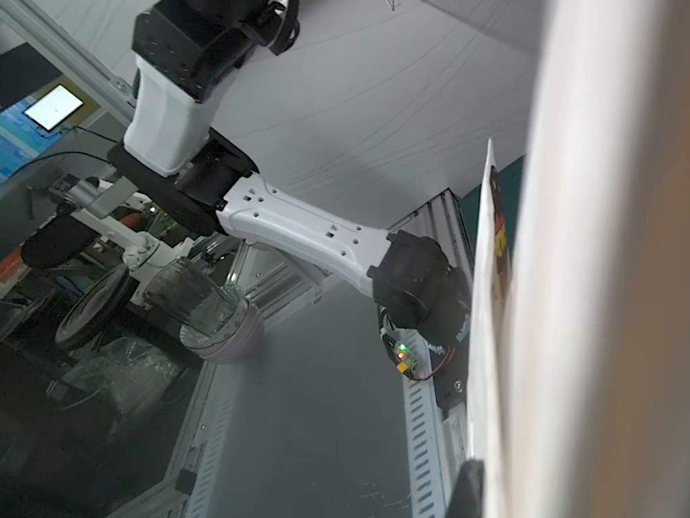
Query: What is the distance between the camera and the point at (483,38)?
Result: About 67.0 centimeters
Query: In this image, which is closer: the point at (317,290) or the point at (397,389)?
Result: The point at (397,389)
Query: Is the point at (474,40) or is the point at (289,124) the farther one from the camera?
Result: The point at (289,124)
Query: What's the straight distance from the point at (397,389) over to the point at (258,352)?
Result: About 36.7 centimeters
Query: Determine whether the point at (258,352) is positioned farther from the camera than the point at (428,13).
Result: Yes
